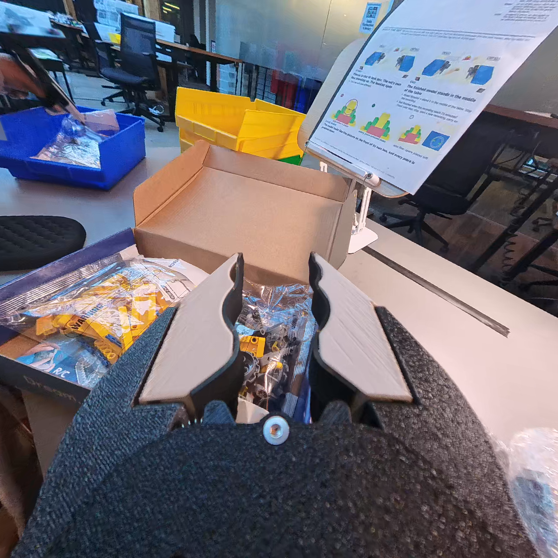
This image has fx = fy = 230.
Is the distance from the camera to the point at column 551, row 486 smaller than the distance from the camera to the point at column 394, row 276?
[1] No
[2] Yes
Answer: [2] Yes
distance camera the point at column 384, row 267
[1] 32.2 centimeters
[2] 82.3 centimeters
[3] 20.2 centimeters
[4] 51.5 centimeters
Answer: [4] 51.5 centimeters
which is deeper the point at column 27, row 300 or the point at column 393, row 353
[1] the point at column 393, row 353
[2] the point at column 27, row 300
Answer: [2] the point at column 27, row 300
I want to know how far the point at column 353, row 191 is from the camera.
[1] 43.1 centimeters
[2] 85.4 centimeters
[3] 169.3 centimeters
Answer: [1] 43.1 centimeters
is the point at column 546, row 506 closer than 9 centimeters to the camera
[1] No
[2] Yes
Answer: [1] No
